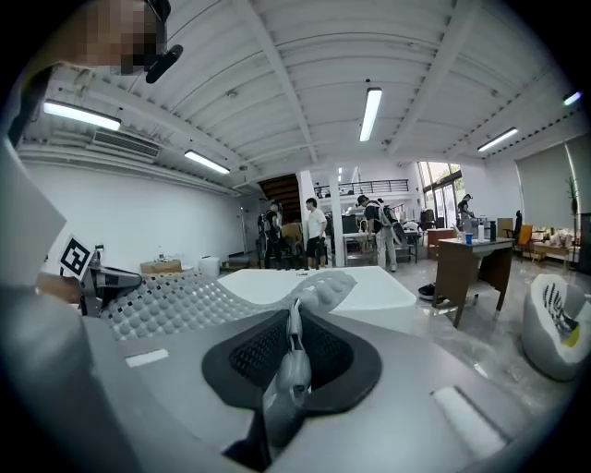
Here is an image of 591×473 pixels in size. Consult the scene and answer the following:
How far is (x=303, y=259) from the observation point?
11.439ft

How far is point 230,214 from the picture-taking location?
447.8 centimetres

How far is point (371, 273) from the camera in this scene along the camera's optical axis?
3.283ft

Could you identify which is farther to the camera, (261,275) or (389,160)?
(389,160)

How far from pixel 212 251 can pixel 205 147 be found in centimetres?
274.0

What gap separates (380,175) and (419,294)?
5944 millimetres

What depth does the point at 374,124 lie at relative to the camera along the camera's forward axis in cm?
192.5

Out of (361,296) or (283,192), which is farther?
(283,192)

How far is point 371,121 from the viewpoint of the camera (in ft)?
5.005

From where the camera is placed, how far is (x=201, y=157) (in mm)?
2016

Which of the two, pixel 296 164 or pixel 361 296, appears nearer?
pixel 361 296

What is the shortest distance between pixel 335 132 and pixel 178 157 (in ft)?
10.622

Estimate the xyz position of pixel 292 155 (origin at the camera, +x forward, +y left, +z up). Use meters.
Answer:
(3.075, 0.083, 2.034)

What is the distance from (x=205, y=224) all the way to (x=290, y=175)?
9.229 ft

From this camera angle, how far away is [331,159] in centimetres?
308.1

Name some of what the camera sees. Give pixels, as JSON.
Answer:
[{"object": "mat", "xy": [171, 300]}]

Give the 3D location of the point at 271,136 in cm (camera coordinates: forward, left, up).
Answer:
(227.4, 46.7, 196.3)

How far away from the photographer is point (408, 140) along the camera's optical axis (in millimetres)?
2226
